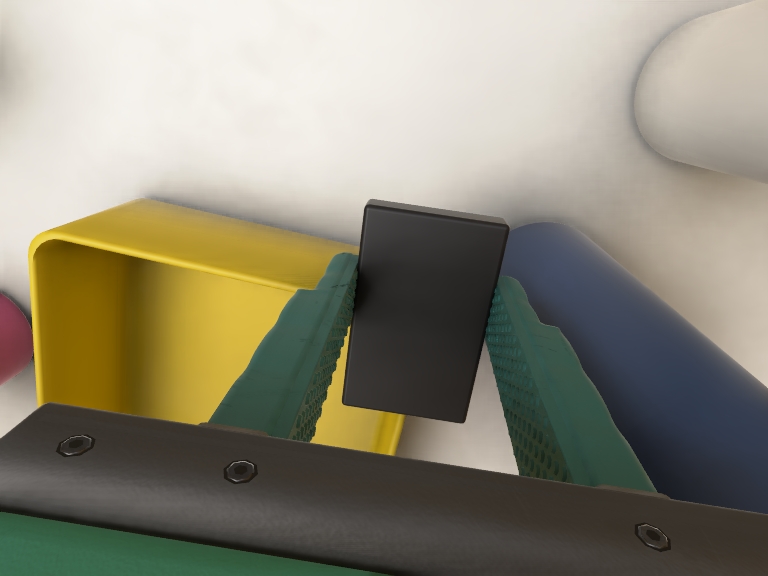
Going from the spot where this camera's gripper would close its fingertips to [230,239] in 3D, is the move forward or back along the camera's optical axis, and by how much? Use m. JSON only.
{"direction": "forward", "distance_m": 0.039}

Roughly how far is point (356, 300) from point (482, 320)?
0.051 meters

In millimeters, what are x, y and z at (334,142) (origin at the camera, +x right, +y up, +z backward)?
(-27, 79, -267)

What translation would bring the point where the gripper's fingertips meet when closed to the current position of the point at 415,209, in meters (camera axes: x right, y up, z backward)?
(-0.004, 0.031, 0.022)

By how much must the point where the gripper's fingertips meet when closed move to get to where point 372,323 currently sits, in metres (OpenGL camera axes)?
(-0.021, -0.013, 0.008)

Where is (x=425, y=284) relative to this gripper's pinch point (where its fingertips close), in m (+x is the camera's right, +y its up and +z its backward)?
(0.000, 0.003, 0.016)

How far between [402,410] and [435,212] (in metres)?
0.087

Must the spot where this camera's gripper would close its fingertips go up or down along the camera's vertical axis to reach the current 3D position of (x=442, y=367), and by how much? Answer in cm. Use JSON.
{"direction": "down", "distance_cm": 3.2}

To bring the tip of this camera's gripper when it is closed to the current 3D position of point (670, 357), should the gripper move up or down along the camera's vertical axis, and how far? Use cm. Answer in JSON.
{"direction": "down", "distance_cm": 1.9}

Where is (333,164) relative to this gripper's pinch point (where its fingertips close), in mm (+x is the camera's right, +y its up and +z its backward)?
(-44, 69, -63)

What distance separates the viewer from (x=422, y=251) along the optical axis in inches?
7.37

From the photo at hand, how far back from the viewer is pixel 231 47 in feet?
0.832

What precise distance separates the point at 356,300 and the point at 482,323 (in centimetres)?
5.1

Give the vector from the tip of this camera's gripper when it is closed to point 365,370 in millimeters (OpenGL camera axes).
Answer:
(-24, -33, 0)

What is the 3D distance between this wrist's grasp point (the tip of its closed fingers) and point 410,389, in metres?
0.042

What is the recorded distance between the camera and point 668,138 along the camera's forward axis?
221mm

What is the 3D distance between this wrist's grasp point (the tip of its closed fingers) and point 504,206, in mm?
94

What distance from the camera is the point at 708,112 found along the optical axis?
18.1 cm

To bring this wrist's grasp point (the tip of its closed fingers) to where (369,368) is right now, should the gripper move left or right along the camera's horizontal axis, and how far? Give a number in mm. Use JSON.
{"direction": "left", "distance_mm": 22}

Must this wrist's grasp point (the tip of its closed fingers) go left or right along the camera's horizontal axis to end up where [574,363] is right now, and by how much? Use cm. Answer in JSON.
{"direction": "right", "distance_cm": 3.7}
